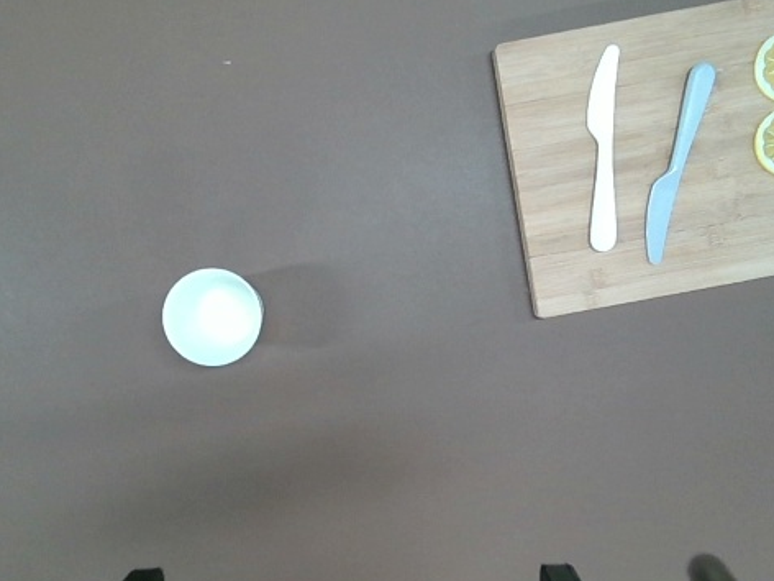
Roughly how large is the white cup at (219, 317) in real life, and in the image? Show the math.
Real size ≈ 7.9 cm
Opposite edges: (163, 317), (261, 317)
Size in pixels = 261 − 163 = 98 px
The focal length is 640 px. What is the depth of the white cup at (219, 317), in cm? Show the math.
Distance = focal length × real size / size in pixels = 640 × 7.9 / 98 = 51.6 cm
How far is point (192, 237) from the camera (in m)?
0.564
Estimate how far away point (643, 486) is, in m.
0.598
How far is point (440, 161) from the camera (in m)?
0.558
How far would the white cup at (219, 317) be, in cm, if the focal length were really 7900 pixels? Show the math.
Distance = focal length × real size / size in pixels = 7900 × 7.9 / 98 = 636.8 cm
